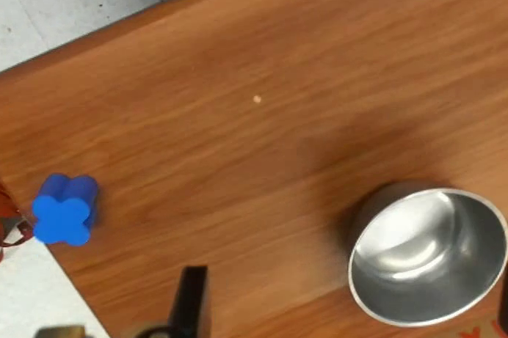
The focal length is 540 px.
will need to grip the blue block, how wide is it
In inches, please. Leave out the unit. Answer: 1.5
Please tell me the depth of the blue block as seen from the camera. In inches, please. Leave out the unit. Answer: 13.6
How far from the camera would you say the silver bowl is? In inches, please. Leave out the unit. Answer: 17.5
